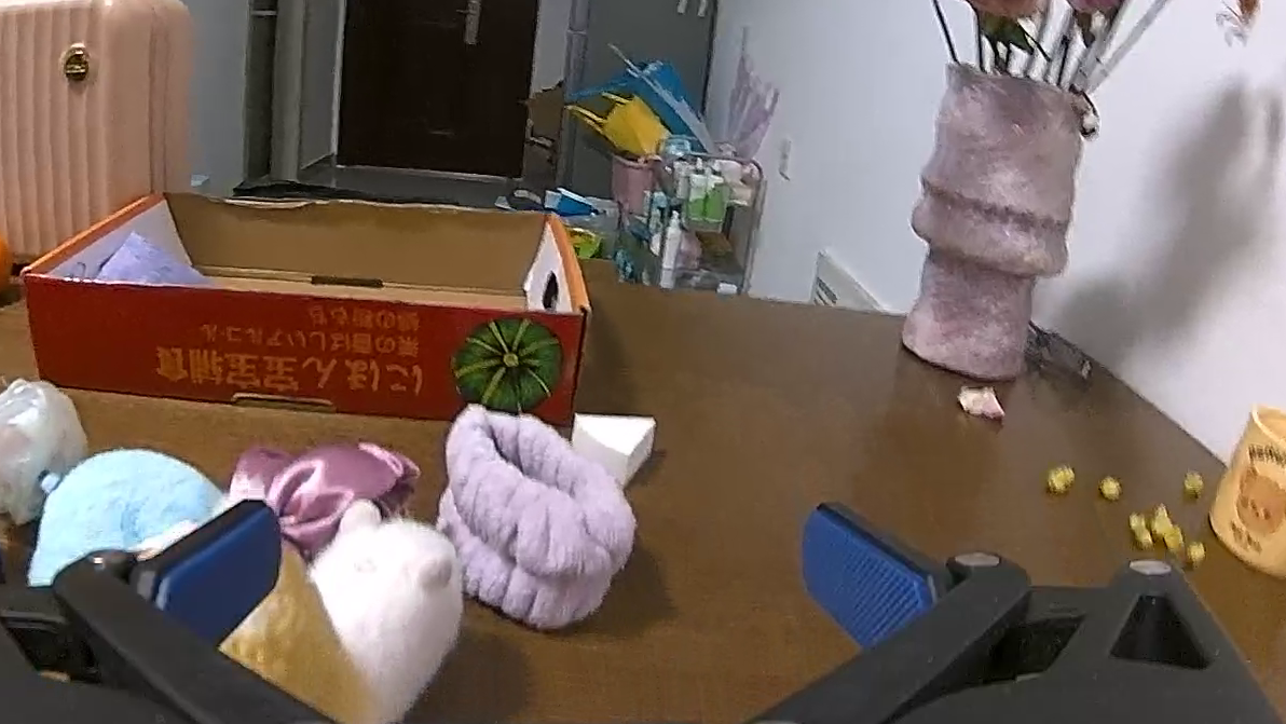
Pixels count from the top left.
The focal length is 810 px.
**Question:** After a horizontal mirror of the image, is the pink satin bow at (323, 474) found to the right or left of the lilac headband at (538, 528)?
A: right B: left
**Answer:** A

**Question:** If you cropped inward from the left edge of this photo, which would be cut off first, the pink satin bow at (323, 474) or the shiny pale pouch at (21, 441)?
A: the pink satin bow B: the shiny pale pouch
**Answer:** B

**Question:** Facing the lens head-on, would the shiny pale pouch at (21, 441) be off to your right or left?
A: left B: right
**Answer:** B

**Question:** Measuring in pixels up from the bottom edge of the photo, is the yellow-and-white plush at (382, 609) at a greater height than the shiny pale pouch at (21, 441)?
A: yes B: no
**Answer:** B

